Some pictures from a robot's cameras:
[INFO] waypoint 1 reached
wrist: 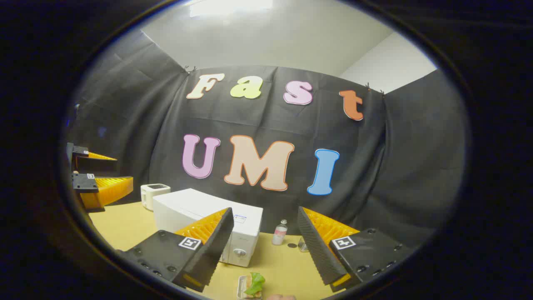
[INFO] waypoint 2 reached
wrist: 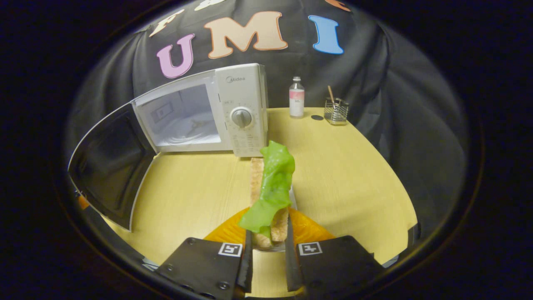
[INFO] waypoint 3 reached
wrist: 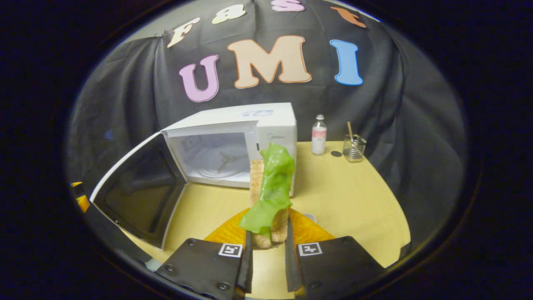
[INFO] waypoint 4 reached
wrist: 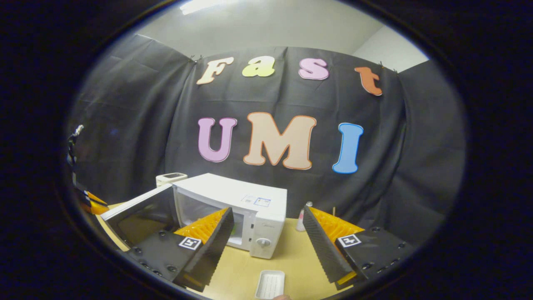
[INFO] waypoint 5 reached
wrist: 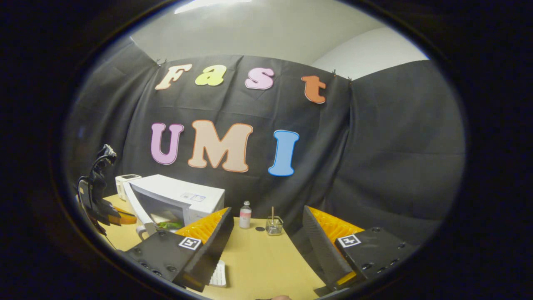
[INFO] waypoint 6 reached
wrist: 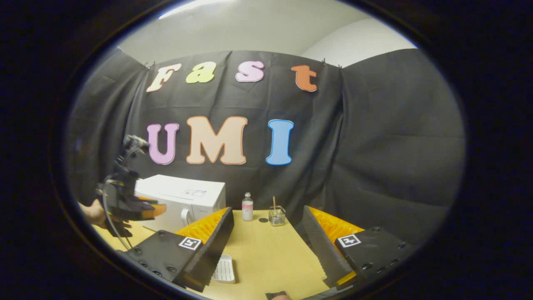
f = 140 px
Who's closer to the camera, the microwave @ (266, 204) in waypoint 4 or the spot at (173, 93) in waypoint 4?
The microwave @ (266, 204) in waypoint 4 is closer.
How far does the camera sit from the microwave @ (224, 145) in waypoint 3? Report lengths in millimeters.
Approximately 598 mm.
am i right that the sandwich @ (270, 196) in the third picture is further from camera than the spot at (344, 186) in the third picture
No.
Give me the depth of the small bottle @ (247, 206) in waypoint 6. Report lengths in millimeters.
The small bottle @ (247, 206) in waypoint 6 sits about 682 mm away.
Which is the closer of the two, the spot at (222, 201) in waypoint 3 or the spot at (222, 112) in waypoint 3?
Should be the spot at (222, 201) in waypoint 3.
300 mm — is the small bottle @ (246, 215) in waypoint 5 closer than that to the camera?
No.
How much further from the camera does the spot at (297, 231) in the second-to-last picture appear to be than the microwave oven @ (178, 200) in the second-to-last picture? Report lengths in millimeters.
Approximately 487 mm.
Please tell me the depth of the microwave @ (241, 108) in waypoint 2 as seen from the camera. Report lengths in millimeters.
It's about 253 mm away.
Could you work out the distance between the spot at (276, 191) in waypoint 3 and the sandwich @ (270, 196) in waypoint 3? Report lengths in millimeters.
Around 8 mm.
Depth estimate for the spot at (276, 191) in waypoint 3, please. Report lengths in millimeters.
It's about 112 mm away.
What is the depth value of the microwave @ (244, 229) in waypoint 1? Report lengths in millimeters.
Estimated at 377 mm.
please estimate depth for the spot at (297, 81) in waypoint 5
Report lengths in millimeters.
The depth is 912 mm.
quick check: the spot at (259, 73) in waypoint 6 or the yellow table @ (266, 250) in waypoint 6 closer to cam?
The yellow table @ (266, 250) in waypoint 6.
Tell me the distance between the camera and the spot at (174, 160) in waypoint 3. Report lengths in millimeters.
380 mm from the camera.
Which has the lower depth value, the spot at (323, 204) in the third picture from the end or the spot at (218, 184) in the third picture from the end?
The spot at (218, 184) in the third picture from the end is in front.
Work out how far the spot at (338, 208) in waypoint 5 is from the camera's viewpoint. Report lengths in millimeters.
Close to 744 mm.
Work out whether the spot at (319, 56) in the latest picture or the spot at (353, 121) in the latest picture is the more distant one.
The spot at (319, 56) in the latest picture, by depth.
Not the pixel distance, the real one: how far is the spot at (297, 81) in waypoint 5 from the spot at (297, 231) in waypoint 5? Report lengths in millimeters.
Around 1348 mm.
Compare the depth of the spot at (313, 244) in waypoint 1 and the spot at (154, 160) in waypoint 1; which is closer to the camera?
Pretty sure it's the spot at (313, 244) in waypoint 1.
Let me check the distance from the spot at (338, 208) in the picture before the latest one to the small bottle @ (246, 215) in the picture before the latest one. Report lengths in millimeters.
~608 mm
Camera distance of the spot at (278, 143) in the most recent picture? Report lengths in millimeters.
It's 862 mm away.
